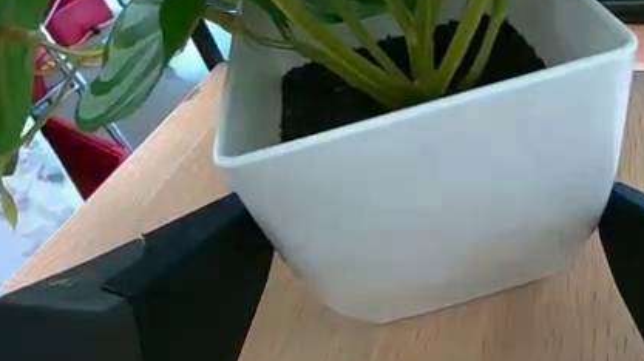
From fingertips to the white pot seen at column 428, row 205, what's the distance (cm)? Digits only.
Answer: 2.5
